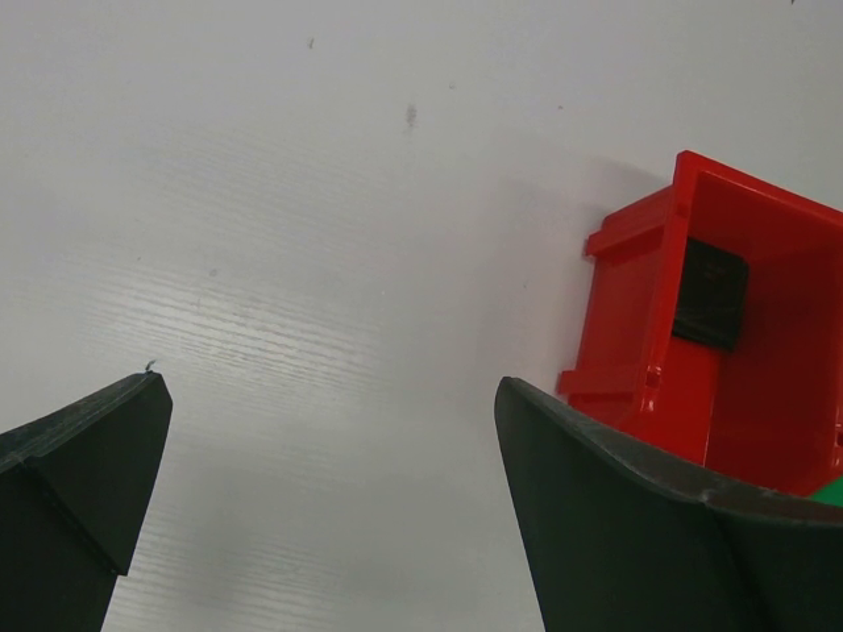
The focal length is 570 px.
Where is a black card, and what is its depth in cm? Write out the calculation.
Location: (710, 294)
Edge pixels: (704, 345), (720, 249)
Apparent size = √((720 - 704)² + (345 - 249)²) = 97 px
Real size ≈ 6.2 cm
Depth = focal length · real size / apparent size = 570 · 6.2 / 97 = 36.4 cm
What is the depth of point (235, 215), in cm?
31.9
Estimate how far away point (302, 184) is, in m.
0.33
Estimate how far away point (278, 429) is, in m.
0.31
